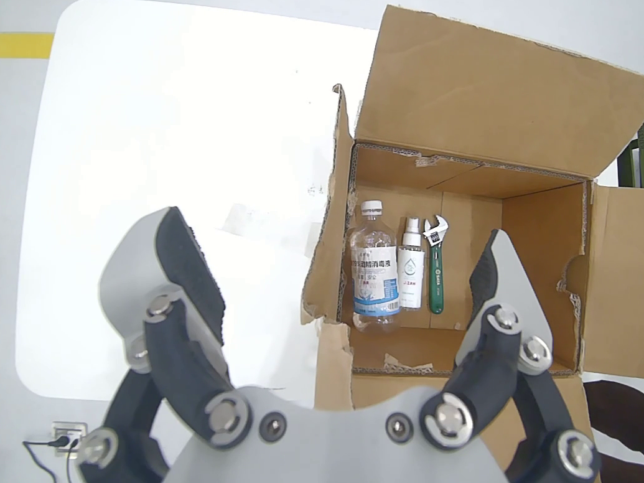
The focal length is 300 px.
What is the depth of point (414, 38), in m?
0.239
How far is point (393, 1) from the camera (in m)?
1.184
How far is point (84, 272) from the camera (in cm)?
40.0
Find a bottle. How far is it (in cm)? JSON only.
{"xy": [373, 243], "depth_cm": 40.2}
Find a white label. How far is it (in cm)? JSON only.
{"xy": [376, 295], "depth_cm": 39.0}
